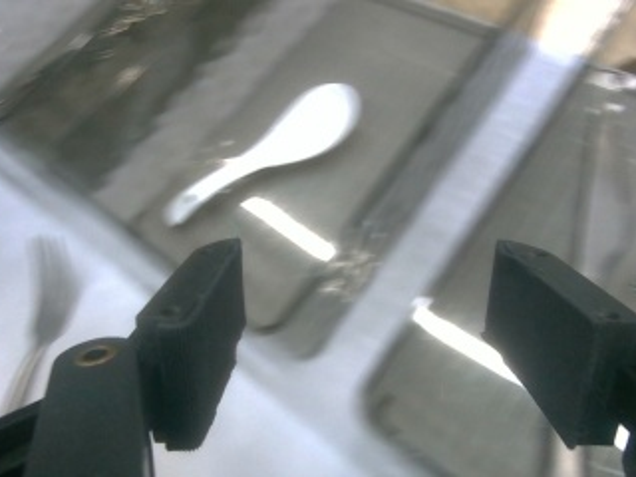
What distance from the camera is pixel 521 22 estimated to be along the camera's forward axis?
0.294m

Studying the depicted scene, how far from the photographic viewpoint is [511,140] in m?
0.260

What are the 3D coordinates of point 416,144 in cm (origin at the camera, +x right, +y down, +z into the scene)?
(6.2, -5.9, 26.9)

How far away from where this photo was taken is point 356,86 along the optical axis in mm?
295

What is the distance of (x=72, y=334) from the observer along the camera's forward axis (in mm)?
256

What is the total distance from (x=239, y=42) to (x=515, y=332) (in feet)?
1.034

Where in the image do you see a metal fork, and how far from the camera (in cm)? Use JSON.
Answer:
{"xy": [46, 289], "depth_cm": 27.2}

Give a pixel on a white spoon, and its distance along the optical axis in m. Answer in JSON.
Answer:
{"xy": [275, 150], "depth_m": 0.266}

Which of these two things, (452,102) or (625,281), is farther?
(452,102)

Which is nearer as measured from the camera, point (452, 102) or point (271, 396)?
point (271, 396)

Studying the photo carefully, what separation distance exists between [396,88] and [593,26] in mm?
140

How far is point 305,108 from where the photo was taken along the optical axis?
0.888 feet

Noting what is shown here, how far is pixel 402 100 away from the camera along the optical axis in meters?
0.285

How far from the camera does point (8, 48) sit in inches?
14.85

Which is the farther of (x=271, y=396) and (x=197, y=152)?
(x=197, y=152)

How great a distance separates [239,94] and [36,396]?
0.227 metres

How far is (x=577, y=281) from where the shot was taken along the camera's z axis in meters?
0.078

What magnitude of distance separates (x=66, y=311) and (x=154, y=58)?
20.3 cm

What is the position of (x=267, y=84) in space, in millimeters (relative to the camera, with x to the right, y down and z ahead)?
(-36, -110, 310)
